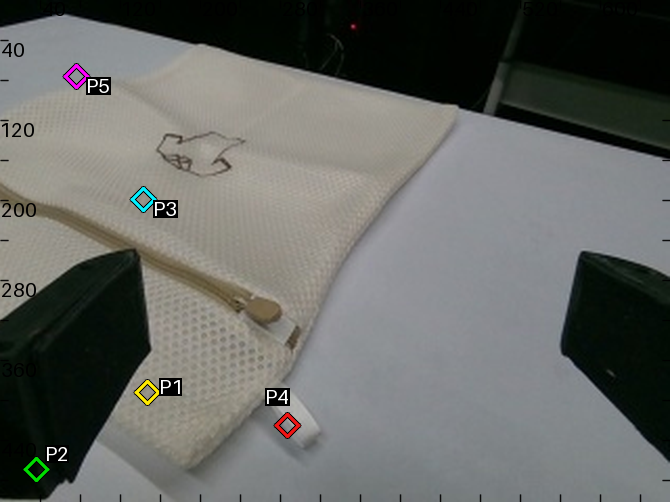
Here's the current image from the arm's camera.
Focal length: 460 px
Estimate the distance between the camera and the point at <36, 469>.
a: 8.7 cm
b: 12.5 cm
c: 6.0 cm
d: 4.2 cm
c: 6.0 cm
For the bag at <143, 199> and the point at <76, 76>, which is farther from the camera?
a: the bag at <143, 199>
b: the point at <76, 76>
b: the point at <76, 76>
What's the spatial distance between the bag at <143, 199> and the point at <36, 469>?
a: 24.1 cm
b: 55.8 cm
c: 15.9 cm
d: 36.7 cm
a: 24.1 cm
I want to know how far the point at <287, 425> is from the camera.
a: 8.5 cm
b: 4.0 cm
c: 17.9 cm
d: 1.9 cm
c: 17.9 cm
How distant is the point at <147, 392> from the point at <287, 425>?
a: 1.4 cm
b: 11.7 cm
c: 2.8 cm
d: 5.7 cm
d: 5.7 cm
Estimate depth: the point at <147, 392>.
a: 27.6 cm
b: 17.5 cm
b: 17.5 cm
